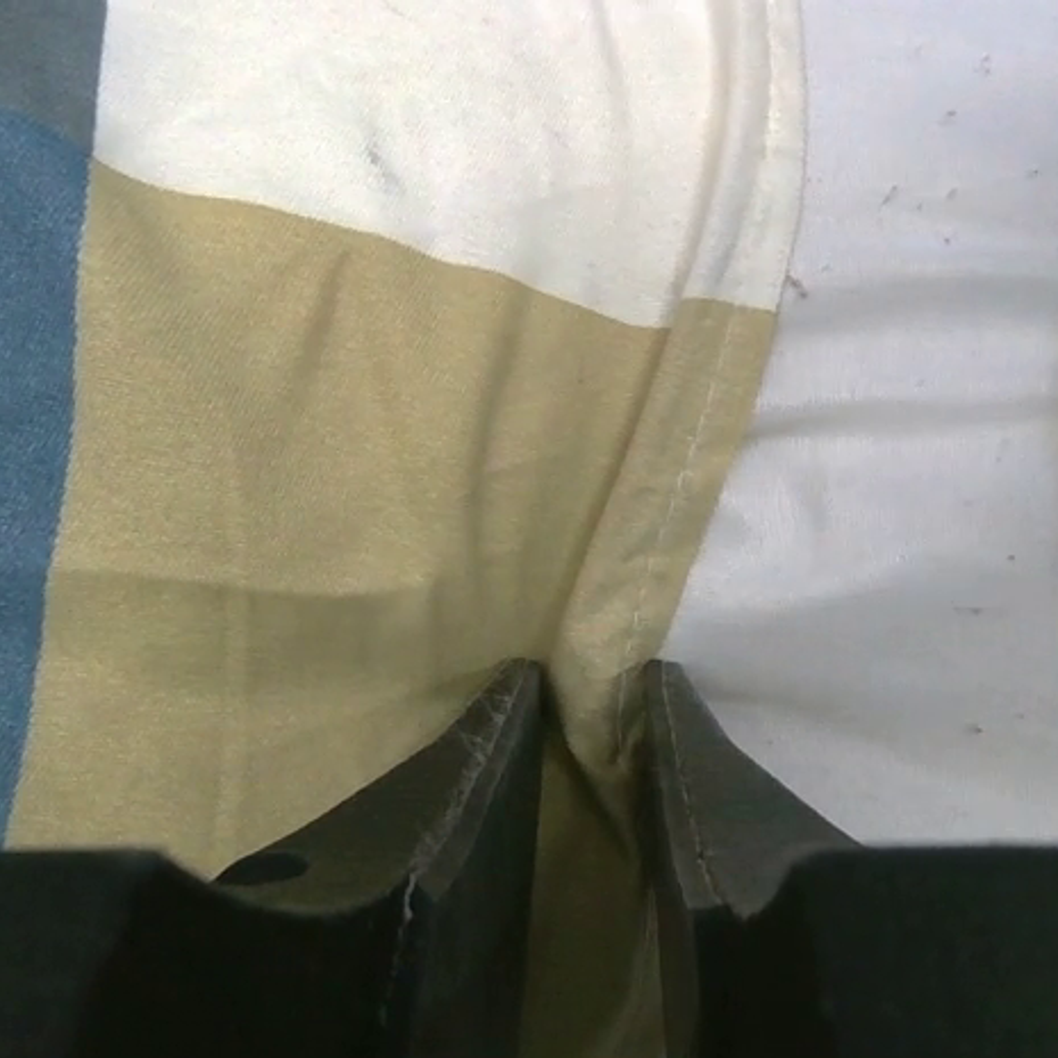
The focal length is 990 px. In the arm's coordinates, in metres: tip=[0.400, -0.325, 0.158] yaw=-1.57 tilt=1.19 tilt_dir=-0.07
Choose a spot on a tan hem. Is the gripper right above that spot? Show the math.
Tan hem: at (635, 567)
Where the gripper would land: (594, 681)
Offset right in the image ≈ 0.003 m
Offset up in the image ≈ 0.013 m
Image right, in the arm's axes = (cos(yaw), sin(yaw)) = (cos(-1.57), sin(-1.57)) = (0.001, -1.000)
Image up, in the arm's axes = (-sin(yaw), cos(yaw)) = (1.000, 0.001)
Move = offset right × image right + offset up × image up = 0.003 × (0.001, -1.000) + 0.013 × (1.000, 0.001) = (0.013, -0.003) m
Goal = tip + move = (0.400, -0.325) + (0.013, -0.003) = (0.413, -0.328) m
Length of the move = √(0.013² + (-0.003)²) = 0.013 m
Lined up (within 0.02 m)? 0.013 < 0.02, so yes
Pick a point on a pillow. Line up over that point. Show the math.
Pillow: at (374, 433)
Where the gripper would land: (594, 681)
Offset right in the image ≈ -0.034 m
Offset up in the image ≈ 0.031 m
Image right, in the arm's axes = (cos(yaw), sin(yaw)) = (cos(-1.57), sin(-1.57)) = (0.001, -1.000)
Image up, in the arm's axes = (-sin(yaw), cos(yaw)) = (1.000, 0.001)
Move = offset right × image right + offset up × image up = -0.034 × (0.001, -1.000) + 0.031 × (1.000, 0.001) = (0.031, 0.034) m
Goal = tip + move = (0.400, -0.325) + (0.031, 0.034) = (0.431, -0.291) m
Length of the move = √(0.031² + 0.034²) = 0.046 m
Lined up before moving (within 0.02 m)? 0.046 ≥ 0.02, so no
